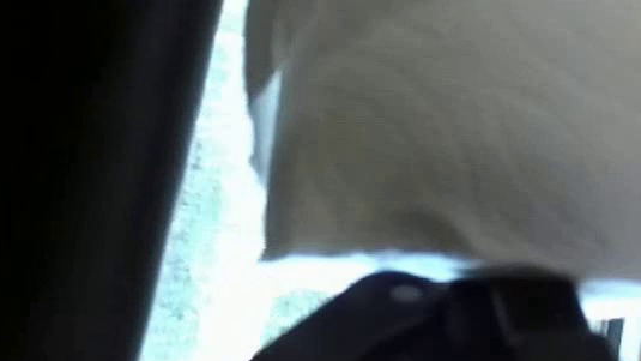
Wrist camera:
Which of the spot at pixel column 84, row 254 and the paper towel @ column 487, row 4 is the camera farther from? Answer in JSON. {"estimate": "spot at pixel column 84, row 254"}
